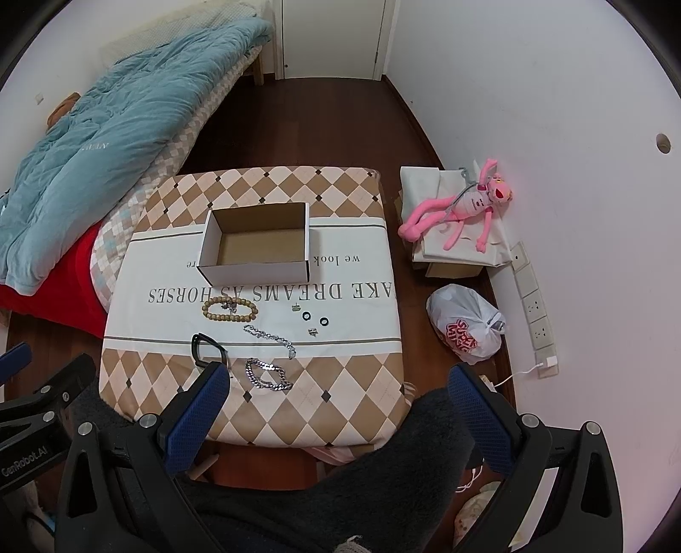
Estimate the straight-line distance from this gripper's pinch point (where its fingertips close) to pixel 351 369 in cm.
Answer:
28.0

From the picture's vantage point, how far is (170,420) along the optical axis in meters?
0.063

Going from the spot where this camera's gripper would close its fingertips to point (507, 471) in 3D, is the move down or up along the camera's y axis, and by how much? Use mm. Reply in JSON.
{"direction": "down", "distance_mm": 18}

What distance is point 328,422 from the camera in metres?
0.357

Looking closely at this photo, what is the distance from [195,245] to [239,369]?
267mm

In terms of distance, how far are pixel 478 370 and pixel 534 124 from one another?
873 millimetres

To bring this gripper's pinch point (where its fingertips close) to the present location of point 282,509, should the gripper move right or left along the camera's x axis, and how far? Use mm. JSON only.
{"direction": "left", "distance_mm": 78}

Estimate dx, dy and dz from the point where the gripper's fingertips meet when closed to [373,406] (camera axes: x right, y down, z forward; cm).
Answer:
(5.2, 14.3, 24.3)

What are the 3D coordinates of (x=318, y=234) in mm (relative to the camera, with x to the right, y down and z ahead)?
(-38, -104, 492)

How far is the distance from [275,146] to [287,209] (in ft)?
3.538

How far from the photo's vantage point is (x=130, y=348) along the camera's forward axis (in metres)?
0.368

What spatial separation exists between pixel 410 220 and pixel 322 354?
0.604 meters

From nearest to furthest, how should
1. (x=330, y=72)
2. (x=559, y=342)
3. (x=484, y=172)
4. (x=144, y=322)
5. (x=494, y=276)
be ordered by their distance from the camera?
(x=144, y=322)
(x=559, y=342)
(x=484, y=172)
(x=494, y=276)
(x=330, y=72)

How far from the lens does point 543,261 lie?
1.998 feet

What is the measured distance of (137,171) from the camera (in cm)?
48.0

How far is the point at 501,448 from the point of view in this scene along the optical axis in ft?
0.194

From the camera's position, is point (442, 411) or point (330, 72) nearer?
point (442, 411)

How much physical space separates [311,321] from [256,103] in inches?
73.47

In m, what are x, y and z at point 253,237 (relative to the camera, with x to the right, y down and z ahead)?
(-0.163, -0.099, 0.477)

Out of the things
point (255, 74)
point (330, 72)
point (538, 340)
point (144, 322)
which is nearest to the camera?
point (144, 322)

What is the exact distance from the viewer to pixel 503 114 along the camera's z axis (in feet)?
2.070

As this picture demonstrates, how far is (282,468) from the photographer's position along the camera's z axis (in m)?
0.669

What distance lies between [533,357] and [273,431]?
0.791 metres

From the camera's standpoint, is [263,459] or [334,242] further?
[263,459]

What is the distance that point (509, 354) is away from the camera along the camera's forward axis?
2.575ft

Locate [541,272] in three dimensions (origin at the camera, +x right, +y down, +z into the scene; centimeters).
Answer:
(61.5, -5.3, 62.3)

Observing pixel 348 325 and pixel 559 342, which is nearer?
pixel 348 325
